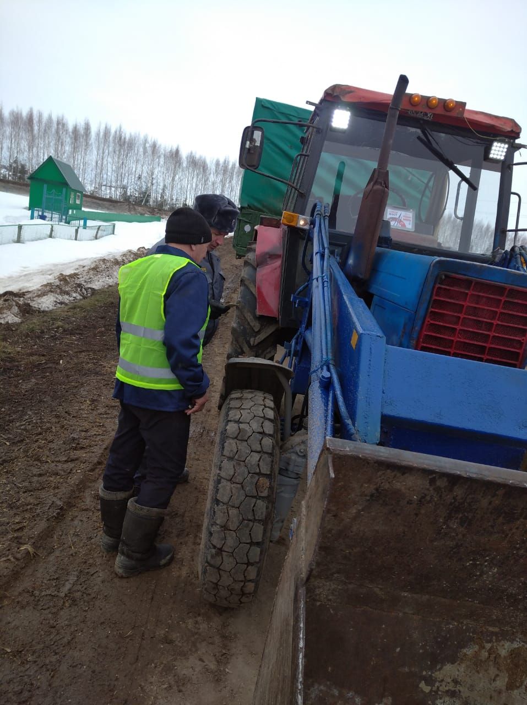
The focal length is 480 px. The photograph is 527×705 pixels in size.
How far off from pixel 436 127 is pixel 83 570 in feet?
12.2

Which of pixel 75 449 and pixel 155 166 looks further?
pixel 155 166

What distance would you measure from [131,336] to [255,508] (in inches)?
40.8

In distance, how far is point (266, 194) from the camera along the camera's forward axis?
877 centimetres

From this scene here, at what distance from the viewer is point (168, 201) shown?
64625mm

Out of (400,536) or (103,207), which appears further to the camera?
(103,207)

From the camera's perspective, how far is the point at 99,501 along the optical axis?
3037 mm

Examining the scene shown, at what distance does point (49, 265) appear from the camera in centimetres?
1161

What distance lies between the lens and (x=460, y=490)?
123cm

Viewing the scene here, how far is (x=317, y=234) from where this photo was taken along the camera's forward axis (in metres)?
3.22

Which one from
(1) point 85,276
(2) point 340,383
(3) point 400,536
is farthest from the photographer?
(1) point 85,276

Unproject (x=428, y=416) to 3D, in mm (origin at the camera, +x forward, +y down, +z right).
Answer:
(1742, 234, 600)

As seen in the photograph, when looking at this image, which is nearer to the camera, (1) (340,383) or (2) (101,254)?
(1) (340,383)

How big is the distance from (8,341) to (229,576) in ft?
14.7

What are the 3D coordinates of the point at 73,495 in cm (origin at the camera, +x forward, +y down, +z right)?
(303, 90, -120)

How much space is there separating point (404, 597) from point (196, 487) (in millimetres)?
2236

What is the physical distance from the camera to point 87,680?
6.44 feet

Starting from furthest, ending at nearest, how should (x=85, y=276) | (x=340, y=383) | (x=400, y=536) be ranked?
(x=85, y=276), (x=340, y=383), (x=400, y=536)

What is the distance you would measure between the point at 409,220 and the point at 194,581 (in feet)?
9.57

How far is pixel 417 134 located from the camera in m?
3.50

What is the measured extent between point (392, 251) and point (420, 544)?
1842 mm

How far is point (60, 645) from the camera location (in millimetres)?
2092

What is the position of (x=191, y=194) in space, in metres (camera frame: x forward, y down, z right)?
(71.94, -23.75, -10.86)
